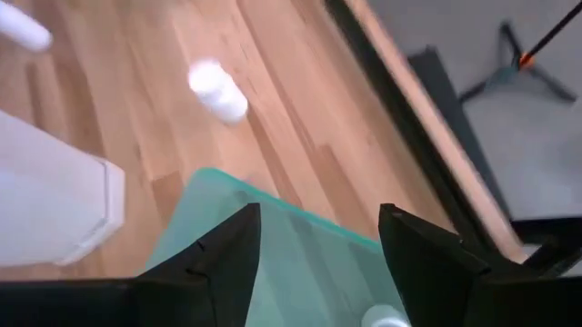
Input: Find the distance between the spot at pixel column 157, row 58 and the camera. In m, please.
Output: 0.380 m
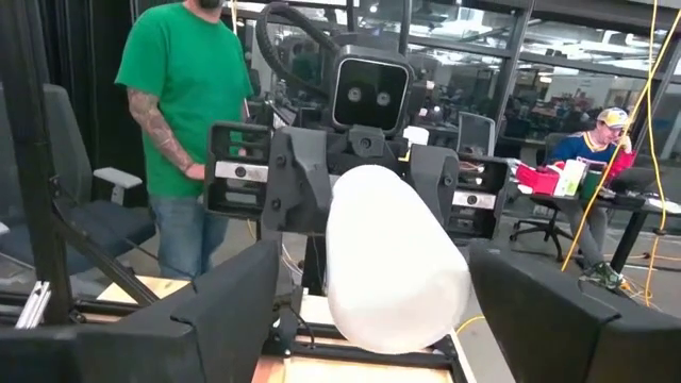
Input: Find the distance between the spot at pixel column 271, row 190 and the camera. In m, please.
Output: 0.192 m
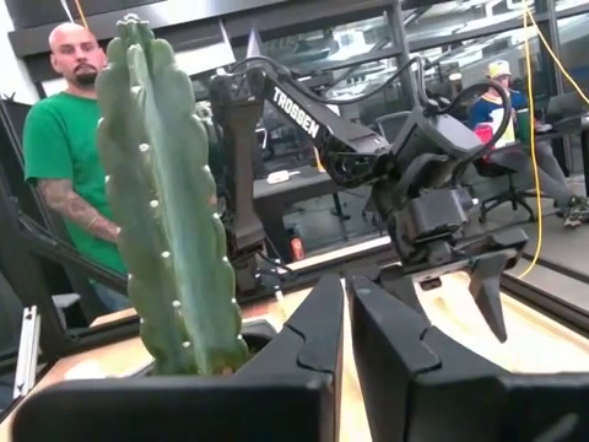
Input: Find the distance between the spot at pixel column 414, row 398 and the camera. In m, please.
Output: 0.057 m
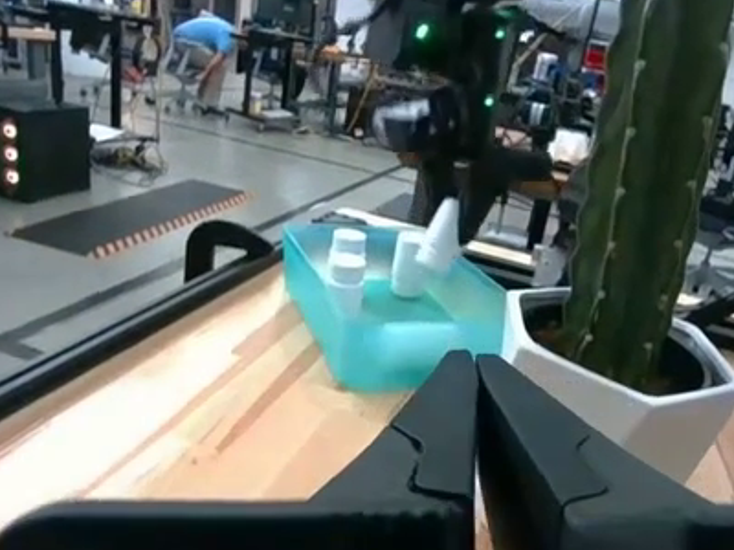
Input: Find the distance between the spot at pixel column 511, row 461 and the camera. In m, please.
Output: 0.076 m
